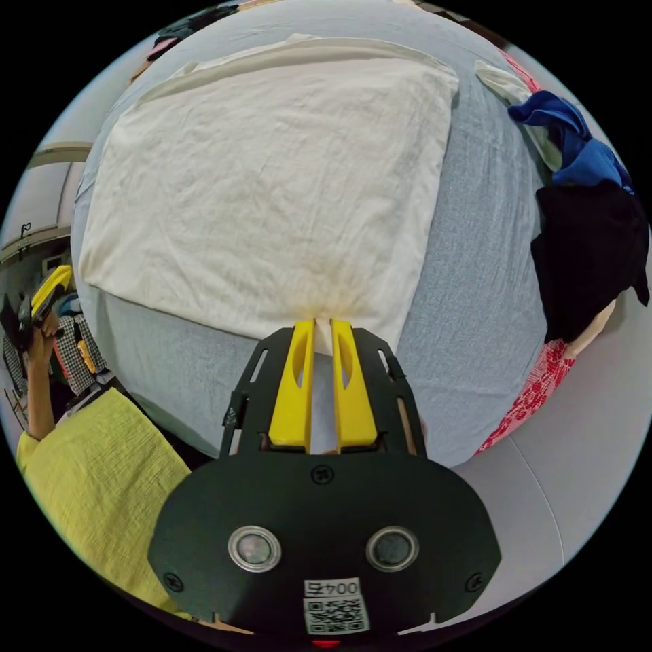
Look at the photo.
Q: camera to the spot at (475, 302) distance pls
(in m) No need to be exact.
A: 0.24
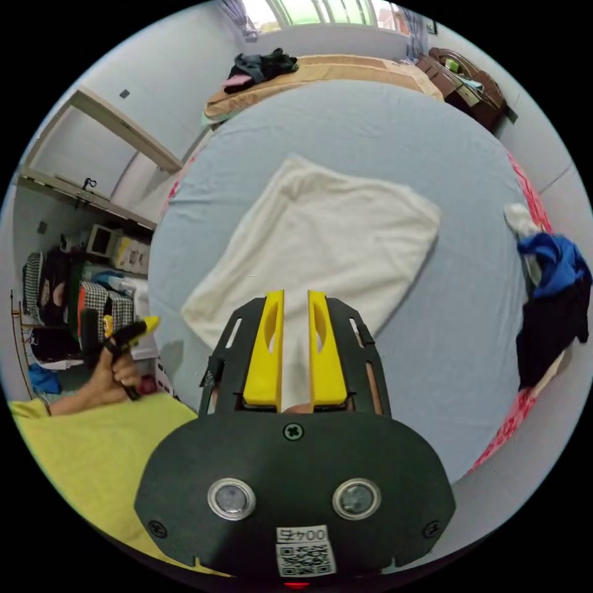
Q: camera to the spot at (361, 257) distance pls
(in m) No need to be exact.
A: 0.31
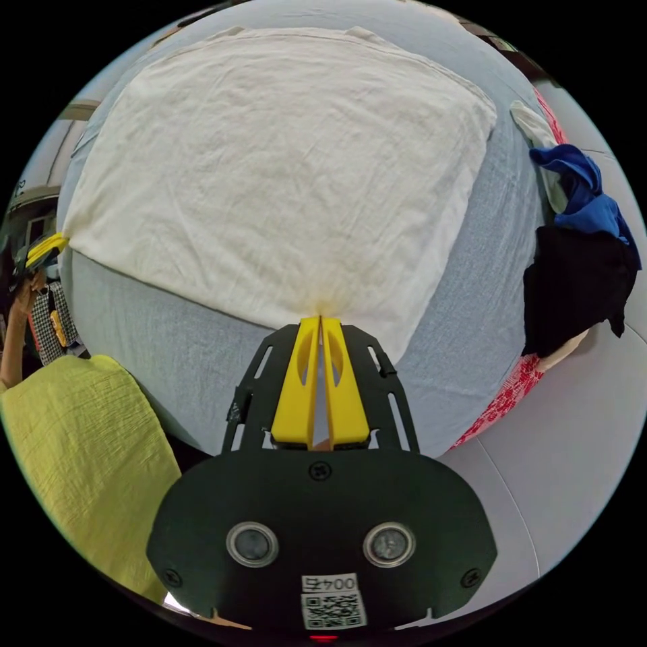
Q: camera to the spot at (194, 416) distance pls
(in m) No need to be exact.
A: 0.36
